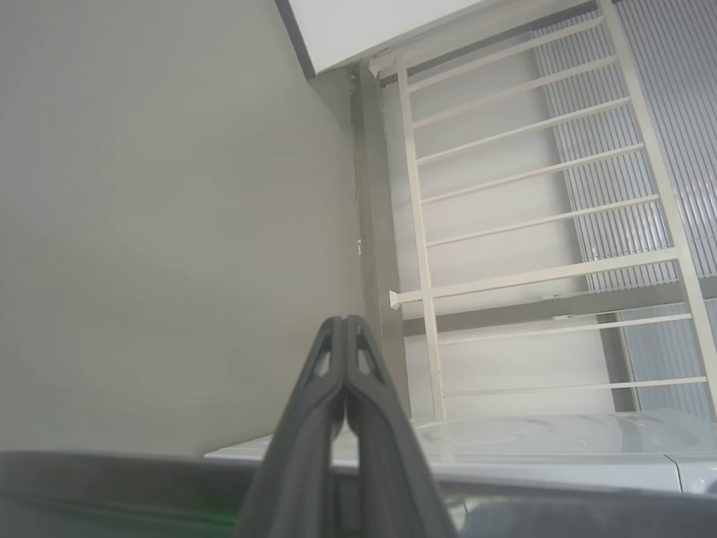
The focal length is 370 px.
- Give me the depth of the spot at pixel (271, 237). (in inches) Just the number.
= 35.3
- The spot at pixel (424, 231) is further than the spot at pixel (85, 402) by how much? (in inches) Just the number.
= 28.8
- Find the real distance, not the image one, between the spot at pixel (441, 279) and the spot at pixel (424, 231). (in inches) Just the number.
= 6.8
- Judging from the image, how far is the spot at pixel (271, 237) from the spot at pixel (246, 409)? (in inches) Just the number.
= 15.6
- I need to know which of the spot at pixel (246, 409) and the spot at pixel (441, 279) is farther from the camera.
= spot at pixel (441, 279)
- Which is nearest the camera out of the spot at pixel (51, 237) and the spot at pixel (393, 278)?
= spot at pixel (51, 237)
